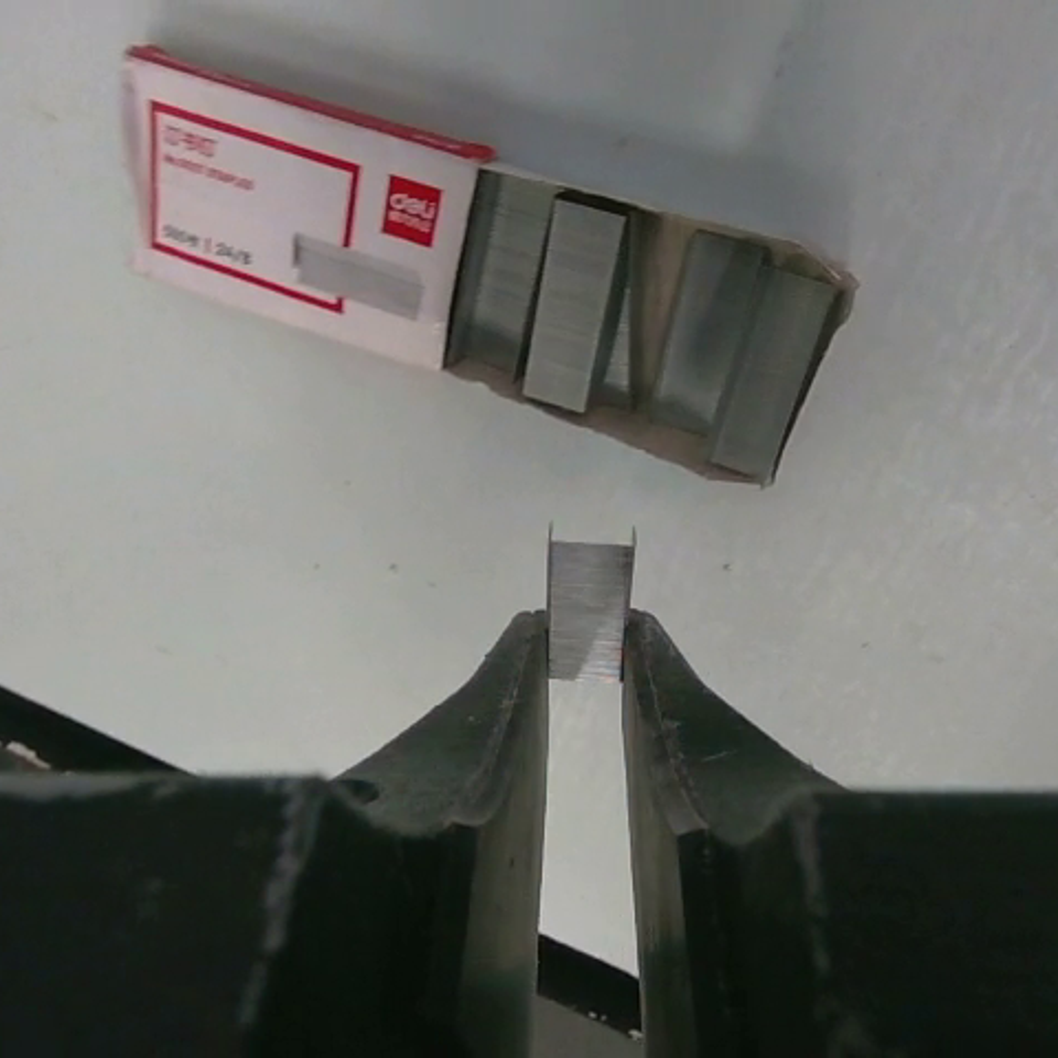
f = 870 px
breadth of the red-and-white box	39 millimetres
